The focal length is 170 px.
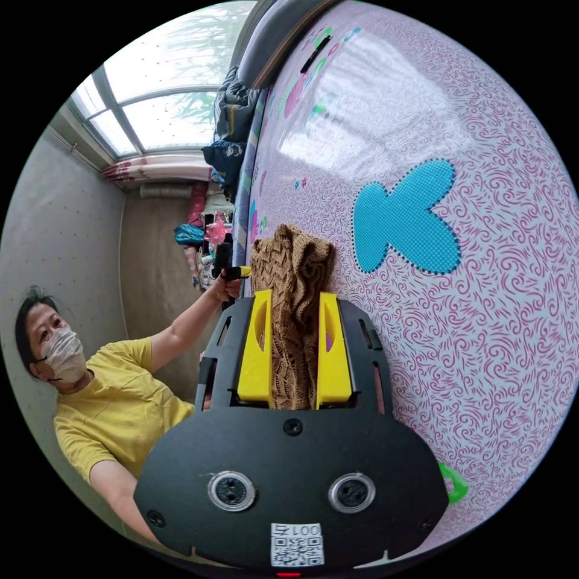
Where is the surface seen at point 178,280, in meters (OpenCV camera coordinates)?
(-2.239, -0.299, 2.943)

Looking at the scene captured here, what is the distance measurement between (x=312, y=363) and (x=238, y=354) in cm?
14.3

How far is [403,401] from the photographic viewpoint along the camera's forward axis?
0.303ft

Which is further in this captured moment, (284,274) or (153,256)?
(153,256)

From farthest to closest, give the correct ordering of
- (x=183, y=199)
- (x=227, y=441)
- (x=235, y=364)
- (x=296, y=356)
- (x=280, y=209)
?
1. (x=183, y=199)
2. (x=280, y=209)
3. (x=296, y=356)
4. (x=235, y=364)
5. (x=227, y=441)

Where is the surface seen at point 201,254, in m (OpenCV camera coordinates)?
(-1.489, -0.679, 2.549)

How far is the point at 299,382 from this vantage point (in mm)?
200

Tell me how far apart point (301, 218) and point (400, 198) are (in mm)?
169

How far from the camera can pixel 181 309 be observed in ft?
9.857

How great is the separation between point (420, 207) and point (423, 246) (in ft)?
0.087

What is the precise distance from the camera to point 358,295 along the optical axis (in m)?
0.143

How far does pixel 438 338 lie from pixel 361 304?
0.233 feet

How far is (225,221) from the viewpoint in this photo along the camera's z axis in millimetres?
1689

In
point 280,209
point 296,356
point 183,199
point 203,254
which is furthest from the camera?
point 183,199

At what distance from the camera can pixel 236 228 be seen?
85.9 centimetres

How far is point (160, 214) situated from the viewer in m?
2.534

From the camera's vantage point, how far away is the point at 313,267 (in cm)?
18.3

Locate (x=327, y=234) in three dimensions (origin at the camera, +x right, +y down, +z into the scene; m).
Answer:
(0.042, -0.069, 0.185)

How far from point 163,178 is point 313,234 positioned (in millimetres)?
3528

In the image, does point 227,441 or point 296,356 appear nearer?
point 227,441

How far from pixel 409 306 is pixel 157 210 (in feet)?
13.090

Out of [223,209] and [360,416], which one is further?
[223,209]

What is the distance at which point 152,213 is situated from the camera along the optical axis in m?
2.458
